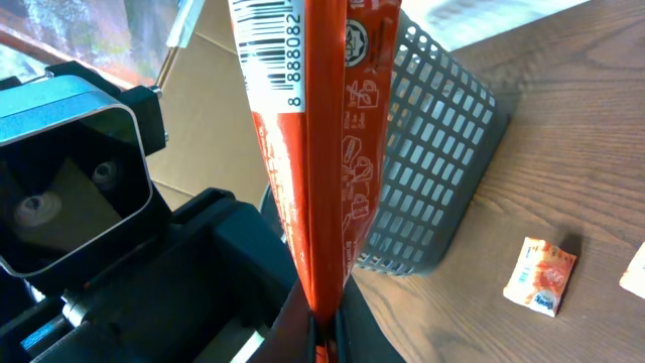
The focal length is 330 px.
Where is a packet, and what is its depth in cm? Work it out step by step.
Pixel: (534, 290)
Endpoints: (527, 306), (553, 246)
Apparent size = sqrt((553 - 527)^2 + (306 - 246)^2) = 65 px
Real size ≈ 7.2 cm
Distance = focal length * real size / apparent size = 330 * 7.2 / 65 = 36.6 cm
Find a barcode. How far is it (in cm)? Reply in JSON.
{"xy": [267, 20], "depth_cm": 6.2}
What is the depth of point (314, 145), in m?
0.063
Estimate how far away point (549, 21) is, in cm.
54.9
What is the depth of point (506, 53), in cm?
61.6
